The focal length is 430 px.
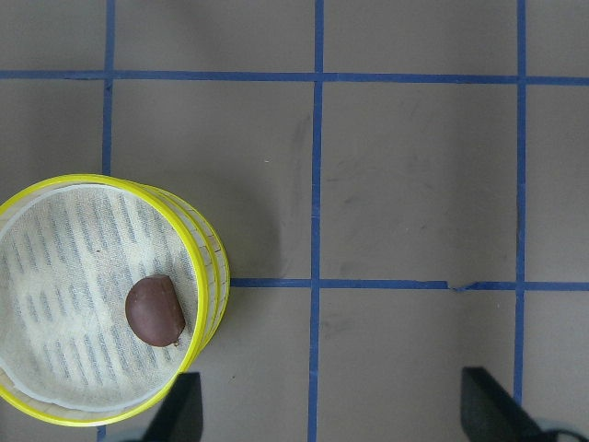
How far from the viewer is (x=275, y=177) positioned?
489 millimetres

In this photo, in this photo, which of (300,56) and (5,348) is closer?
(5,348)

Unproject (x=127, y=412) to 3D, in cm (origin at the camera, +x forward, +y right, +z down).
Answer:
(37.3, -15.2, 17.0)

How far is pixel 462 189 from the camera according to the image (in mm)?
490

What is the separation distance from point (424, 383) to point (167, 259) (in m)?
0.322

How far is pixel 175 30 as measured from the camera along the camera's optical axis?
0.489 m

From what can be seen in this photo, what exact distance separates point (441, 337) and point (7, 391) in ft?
1.434

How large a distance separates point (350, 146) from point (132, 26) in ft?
0.938

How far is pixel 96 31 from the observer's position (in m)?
0.488

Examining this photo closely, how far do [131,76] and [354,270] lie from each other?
1.116 feet

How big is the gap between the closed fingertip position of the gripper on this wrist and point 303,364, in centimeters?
34.8

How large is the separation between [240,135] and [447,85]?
0.805 ft

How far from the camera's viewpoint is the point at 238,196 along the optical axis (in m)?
0.489

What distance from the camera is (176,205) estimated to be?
1.359ft

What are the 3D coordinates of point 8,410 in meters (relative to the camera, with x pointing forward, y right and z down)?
(0.489, -0.338, 0.223)

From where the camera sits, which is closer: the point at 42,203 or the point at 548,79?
the point at 42,203

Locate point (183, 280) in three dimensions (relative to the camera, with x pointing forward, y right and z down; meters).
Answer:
(0.404, -0.110, 0.059)

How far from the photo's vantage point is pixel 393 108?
0.490 meters

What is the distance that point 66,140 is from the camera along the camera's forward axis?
489 millimetres

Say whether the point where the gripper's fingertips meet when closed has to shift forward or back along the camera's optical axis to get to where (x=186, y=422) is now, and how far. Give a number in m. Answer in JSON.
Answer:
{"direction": "back", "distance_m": 0.034}

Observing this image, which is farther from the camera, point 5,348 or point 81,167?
point 81,167

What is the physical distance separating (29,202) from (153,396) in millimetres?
206

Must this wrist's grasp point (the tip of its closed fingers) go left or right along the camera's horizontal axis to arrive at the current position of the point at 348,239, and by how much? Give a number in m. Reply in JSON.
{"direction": "right", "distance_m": 0.045}

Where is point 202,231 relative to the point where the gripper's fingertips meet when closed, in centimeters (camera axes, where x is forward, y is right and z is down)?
(26.8, -10.9, -4.7)

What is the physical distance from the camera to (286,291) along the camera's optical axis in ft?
1.607
